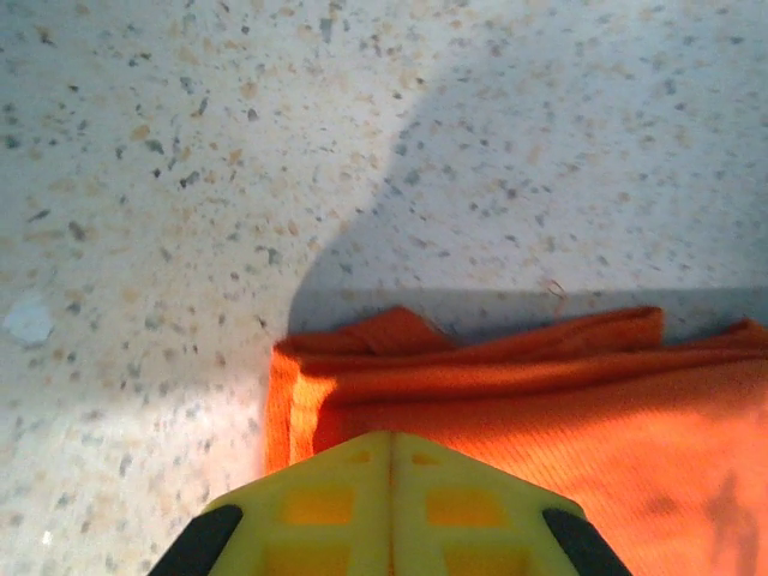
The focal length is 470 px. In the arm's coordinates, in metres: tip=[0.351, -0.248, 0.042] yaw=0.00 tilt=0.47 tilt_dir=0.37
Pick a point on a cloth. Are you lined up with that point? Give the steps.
Cloth: pixel (646, 431)
Where the gripper would land: (370, 430)
Offset right in the picture: about 0.076 m
Offset up in the picture: about -0.015 m
Picture right, in the arm's axes = (cos(yaw), sin(yaw)) = (cos(0.00), sin(0.00)) = (1.000, 0.000)
Picture up, in the arm's axes = (-sin(yaw), cos(yaw)) = (0.000, 1.000)
Move = offset right * picture right + offset up * picture up = 0.076 * (1.000, 0.000) + (-0.015) * (0.000, 1.000) = (0.076, -0.015) m
Target = tip + move = (0.351, -0.248) + (0.076, -0.015) = (0.427, -0.263) m
Distance to move = sqrt(0.076^2 + (-0.015)^2) = 0.077 m
Lined up (within 0.02 m)? 0.077 >= 0.02, so no
